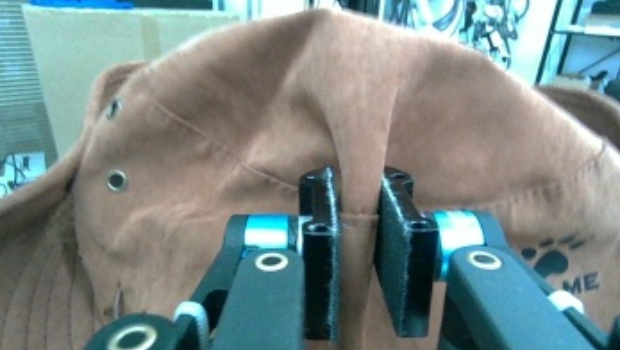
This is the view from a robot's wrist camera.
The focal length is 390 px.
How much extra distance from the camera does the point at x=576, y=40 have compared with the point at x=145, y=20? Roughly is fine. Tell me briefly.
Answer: It's 1.2 m farther away.
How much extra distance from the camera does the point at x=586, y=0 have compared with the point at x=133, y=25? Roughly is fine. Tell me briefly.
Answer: It's 1.1 m farther away.
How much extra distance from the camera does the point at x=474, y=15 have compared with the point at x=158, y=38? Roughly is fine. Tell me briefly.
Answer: It's 1.2 m farther away.
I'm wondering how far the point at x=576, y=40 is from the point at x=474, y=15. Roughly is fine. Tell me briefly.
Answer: Estimated: 0.7 m.
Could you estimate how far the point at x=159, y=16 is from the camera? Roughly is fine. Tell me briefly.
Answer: The camera is 1.5 m from the point at x=159, y=16.
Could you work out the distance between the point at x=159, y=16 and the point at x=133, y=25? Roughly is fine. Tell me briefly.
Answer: My estimate is 0.1 m.
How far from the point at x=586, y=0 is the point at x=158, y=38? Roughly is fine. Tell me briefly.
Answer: Roughly 2.7 m.
